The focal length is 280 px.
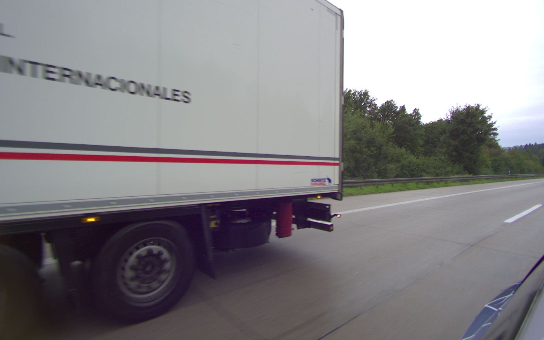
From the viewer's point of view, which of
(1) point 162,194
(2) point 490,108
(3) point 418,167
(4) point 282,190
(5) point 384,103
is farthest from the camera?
(5) point 384,103

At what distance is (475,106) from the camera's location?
37492mm

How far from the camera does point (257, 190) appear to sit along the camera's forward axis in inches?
131

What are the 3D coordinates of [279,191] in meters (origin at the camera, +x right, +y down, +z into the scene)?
(0.15, 0.31, 3.65)

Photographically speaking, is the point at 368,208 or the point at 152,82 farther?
the point at 368,208

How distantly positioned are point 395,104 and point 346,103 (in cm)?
7565

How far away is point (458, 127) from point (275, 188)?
141 feet

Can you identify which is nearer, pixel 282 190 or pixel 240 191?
pixel 240 191

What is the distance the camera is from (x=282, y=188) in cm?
369

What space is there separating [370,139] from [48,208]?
2696 cm

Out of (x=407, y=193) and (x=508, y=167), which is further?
(x=508, y=167)

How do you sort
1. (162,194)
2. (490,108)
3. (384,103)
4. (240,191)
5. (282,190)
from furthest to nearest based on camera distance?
(384,103), (490,108), (282,190), (240,191), (162,194)

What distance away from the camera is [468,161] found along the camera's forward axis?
123 feet

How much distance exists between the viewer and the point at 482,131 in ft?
126

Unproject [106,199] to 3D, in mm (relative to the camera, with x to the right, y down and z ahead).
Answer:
(-1323, 256, 2302)

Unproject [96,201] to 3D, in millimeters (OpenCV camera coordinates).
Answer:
(-1382, 270, 2259)

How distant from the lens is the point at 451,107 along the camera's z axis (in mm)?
41599

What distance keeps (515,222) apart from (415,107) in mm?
80809

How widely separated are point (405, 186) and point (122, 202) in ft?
65.7

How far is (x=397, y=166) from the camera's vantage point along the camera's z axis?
105ft

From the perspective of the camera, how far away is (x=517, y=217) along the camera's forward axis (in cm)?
841

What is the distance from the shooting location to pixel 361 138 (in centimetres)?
2505

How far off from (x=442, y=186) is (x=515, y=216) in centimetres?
1532
